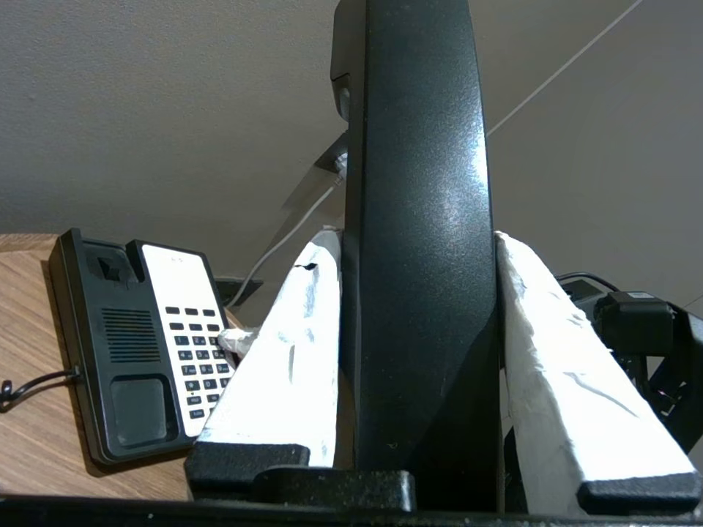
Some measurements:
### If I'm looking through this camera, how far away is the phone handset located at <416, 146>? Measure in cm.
10.9

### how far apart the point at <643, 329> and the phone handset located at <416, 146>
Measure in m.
0.237

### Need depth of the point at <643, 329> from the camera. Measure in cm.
27.2

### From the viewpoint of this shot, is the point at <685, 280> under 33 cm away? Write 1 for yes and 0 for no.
0

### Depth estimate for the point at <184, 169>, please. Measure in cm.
60.8

